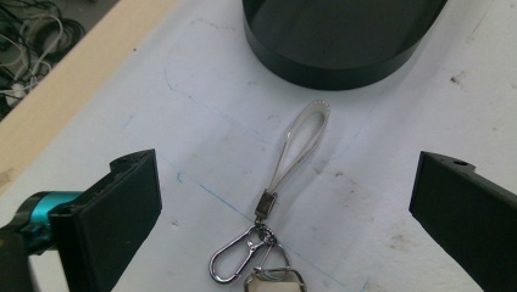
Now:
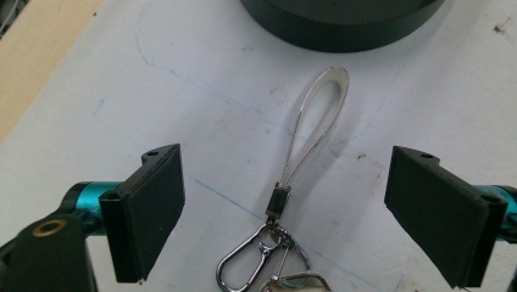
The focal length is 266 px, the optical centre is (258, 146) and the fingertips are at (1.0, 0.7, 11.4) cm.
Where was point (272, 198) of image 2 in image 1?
[261, 201]
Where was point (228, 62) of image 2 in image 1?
[236, 93]
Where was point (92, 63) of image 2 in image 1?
[127, 87]
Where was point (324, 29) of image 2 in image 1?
[312, 71]
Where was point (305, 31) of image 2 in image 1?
[297, 71]
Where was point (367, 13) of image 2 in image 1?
[346, 61]
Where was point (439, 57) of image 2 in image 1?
[406, 99]
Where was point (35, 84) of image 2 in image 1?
[79, 101]
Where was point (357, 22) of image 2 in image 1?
[337, 67]
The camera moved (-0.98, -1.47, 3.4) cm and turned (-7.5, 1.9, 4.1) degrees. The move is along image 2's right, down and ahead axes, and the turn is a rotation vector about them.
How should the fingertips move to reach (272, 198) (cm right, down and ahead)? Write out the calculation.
Match in image 1: (261, 201)
Lens distortion: small
With the camera's turn undone = (261, 201) rotated by (7.5, -1.9, -4.1) degrees = (255, 165)
Disparity in y = 165 - 198 = -33 px
Pixels from centre = 165 - 146 = 19 px
Depth = (focal length × move down - pixels from centre × move ahead) / disparity = (266 × (-1.47) - 19 × 3.4) / (-33) = (-391.02 - 64.6) / (-33) = -455.62 / (-33) = 13.8 cm
Right of the camera = (x - centre x) × depth / focal length = (272 - 258) × 13.8 / 266 = 0.7 cm
Down from the camera = (y - centre y) × depth / focal length = (198 - 146) × 13.8 / 266 = 2.7 cm
From the fingertips = (right, down, depth) - fingertips = (0.7, 2.7, 13.8) - (1.0, 0.7, 11.4) = (-0.3, 2.0, 2.4) cm
Between the fingers? no
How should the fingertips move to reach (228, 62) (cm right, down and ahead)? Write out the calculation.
Match in image 1: (236, 93)
Lens distortion: small
With the camera's turn undone = (236, 93) rotated by (7.5, -1.9, -4.1) degrees = (221, 58)
Disparity in x = 221 - 228 = -7 px, too small to triangulate
Estimated depth ≈ 17.5 cm
Right of the camera = (x - centre x) × depth / focal length = (228 - 258) × 17.5 / 266 = -2.0 cm
Down from the camera = (y - centre y) × depth / focal length = (62 - 146) × 17.5 / 266 = -5.5 cm
From the fingertips = (right, down, depth) - fingertips = (-2.0, -5.5, 17.5) - (1.0, 0.7, 11.4) = (-3.0, -6.2, 6.1) cm
Between the fingers? no
